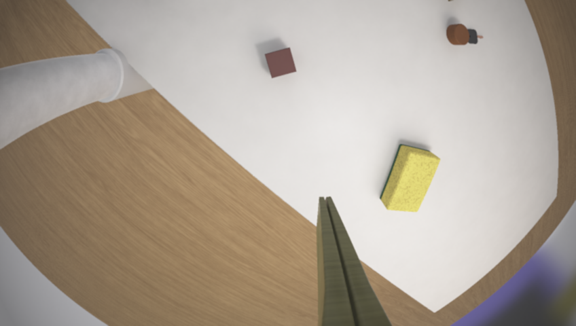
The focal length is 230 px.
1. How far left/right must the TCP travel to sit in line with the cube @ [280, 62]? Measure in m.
left: 0.023
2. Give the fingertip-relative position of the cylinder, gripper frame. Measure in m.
right: 0.254, up: 0.140 and forward: 0.236
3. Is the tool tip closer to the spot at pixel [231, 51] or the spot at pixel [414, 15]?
spot at pixel [231, 51]
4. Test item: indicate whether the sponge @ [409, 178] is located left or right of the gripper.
right
